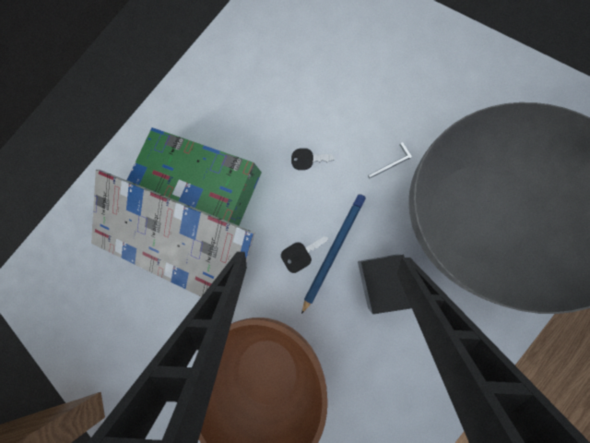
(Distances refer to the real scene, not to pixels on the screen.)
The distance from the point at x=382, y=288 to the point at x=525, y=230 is 12.8 cm.
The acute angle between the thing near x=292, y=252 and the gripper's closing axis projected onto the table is 33°.
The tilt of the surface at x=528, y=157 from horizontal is 40°.
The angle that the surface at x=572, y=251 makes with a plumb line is 48°.
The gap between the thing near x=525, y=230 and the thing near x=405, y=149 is 2.3 cm.
